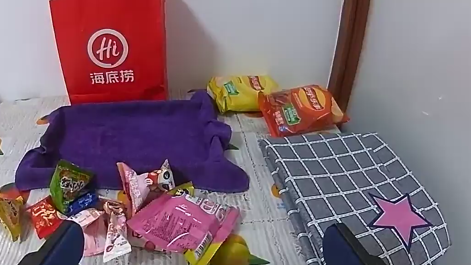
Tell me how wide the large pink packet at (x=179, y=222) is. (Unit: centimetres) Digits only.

7.6

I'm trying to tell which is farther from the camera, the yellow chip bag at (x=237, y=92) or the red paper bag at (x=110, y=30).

yellow chip bag

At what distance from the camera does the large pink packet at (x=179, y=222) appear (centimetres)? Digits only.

34.4

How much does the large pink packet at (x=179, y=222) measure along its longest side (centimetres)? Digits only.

12.0

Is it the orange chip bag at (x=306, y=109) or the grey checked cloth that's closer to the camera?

grey checked cloth

